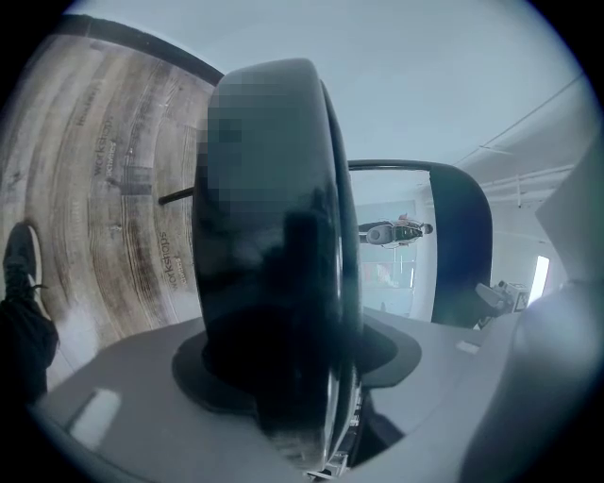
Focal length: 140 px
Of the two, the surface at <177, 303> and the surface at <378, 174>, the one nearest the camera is the surface at <177, 303>.
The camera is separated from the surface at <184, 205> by 15.9 inches.
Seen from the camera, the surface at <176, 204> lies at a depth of 14.9 inches.
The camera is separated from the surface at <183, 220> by 15.8 inches.
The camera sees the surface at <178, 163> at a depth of 14.6 inches.
